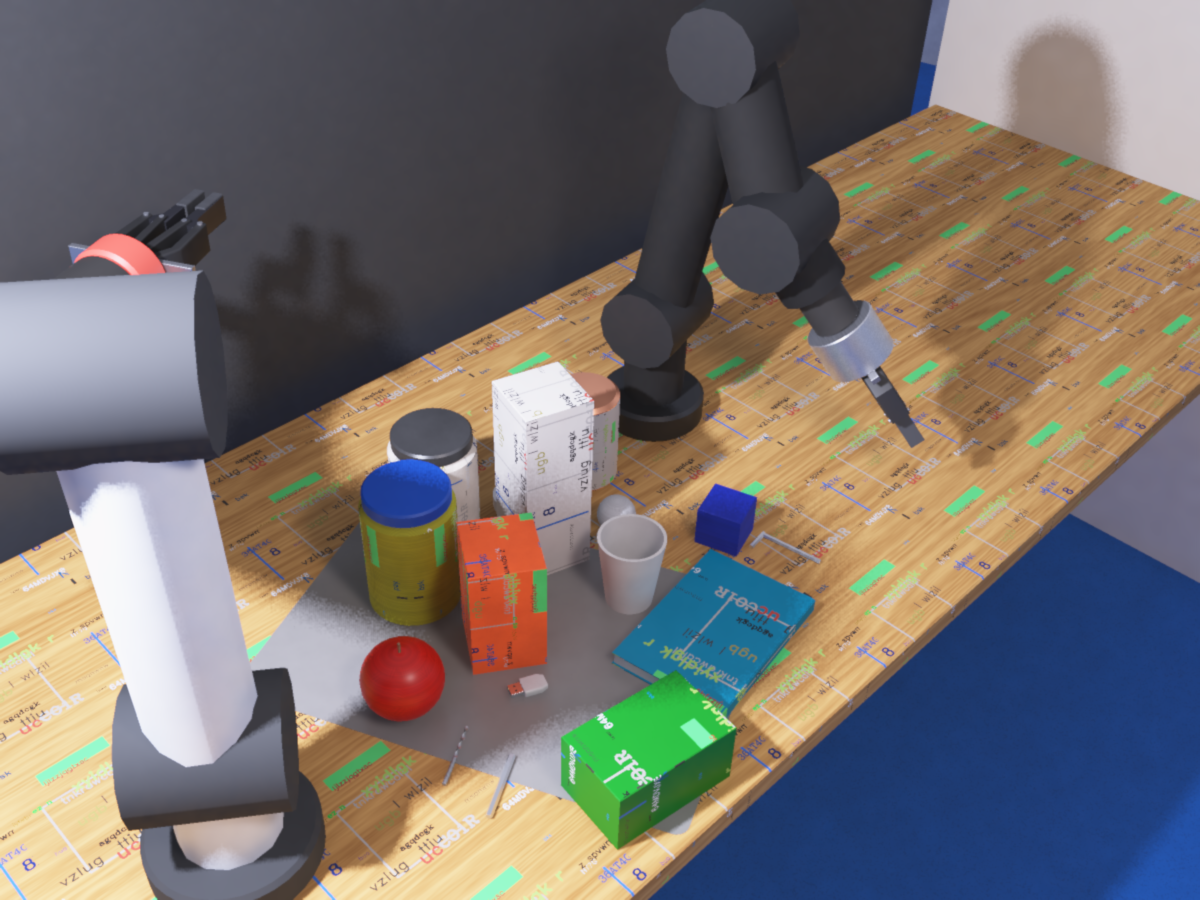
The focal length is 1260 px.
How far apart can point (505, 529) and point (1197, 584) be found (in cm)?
157.0

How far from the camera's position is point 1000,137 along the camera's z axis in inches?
81.44

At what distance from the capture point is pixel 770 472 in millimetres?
1382

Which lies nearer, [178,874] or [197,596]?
[197,596]

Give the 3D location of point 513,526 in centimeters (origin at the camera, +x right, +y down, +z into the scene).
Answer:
(-7.7, 6.8, 112.1)

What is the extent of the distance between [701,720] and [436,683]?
9.02 inches

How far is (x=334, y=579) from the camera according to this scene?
4.056 ft

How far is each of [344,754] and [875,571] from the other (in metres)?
0.547

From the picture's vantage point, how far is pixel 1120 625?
2.118 m

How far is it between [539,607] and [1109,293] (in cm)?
100.4

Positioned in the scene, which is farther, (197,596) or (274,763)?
(274,763)

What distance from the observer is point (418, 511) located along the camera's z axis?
110.8cm

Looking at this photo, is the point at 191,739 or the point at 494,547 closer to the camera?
the point at 191,739

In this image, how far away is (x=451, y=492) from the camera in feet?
3.732

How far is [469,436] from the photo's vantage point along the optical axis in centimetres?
122.7

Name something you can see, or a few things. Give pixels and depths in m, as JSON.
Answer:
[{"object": "jar", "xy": [410, 542], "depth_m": 1.117}, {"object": "book", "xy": [716, 630], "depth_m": 1.176}]

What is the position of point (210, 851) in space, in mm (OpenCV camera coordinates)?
(-288, 297, 932)

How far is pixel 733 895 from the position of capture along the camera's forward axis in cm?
170.7
